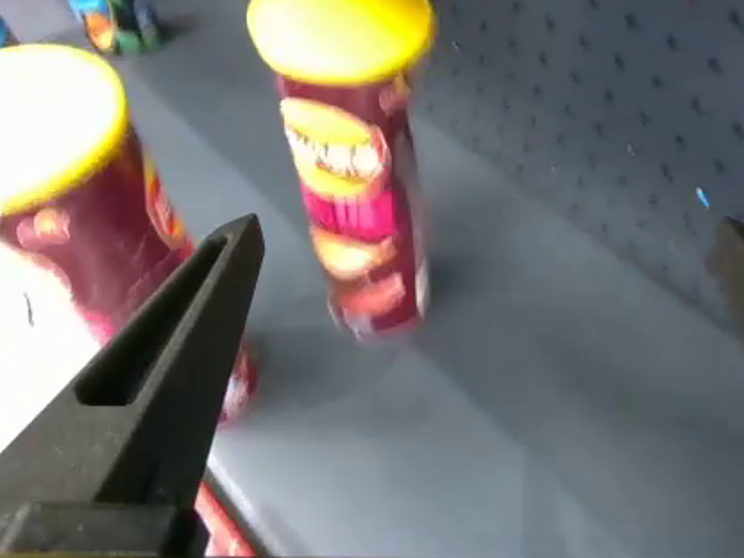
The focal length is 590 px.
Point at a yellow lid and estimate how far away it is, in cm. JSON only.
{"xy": [340, 15], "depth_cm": 22.5}
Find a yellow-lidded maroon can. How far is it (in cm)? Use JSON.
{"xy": [22, 106], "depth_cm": 18.9}
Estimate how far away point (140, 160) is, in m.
0.202
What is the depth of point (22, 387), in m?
0.384
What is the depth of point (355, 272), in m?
0.313
